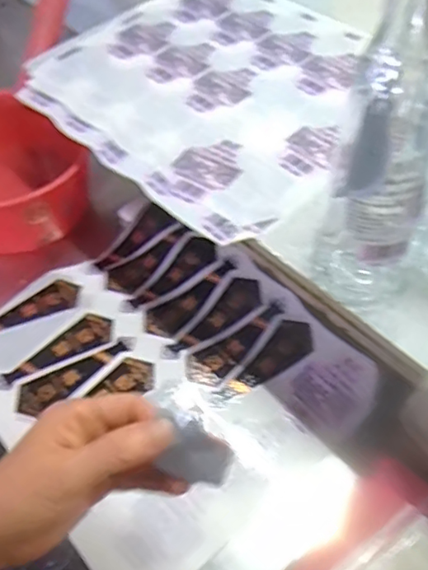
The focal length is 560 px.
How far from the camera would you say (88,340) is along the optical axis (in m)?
0.497

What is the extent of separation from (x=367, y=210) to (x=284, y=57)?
301mm

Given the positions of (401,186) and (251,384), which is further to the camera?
(251,384)

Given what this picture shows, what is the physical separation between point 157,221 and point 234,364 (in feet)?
0.594

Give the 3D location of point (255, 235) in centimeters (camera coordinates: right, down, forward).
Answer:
(3.1, -3.6, 41.7)

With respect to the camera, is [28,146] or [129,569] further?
[28,146]

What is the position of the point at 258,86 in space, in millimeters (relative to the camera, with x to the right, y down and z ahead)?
(42, -182, 529)

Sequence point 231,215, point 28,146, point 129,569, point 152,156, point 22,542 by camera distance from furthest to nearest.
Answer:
1. point 28,146
2. point 152,156
3. point 231,215
4. point 129,569
5. point 22,542

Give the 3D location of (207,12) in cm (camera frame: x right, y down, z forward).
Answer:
(-0.6, -28.6, 61.7)

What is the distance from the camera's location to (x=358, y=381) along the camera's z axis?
44.5cm

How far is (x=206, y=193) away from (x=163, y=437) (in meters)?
0.225

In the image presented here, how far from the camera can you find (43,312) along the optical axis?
522 millimetres

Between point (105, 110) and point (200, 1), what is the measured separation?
20.5 cm

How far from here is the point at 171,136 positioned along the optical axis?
492 millimetres

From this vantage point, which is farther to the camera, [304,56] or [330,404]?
[304,56]

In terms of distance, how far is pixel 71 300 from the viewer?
531 mm

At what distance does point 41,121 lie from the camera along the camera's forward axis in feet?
2.139

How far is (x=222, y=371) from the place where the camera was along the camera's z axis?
18.61 inches

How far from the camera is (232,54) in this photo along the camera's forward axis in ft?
1.844

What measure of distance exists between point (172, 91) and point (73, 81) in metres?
0.100

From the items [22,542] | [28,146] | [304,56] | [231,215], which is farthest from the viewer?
[28,146]

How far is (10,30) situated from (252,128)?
0.707 m

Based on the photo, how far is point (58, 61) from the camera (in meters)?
0.583
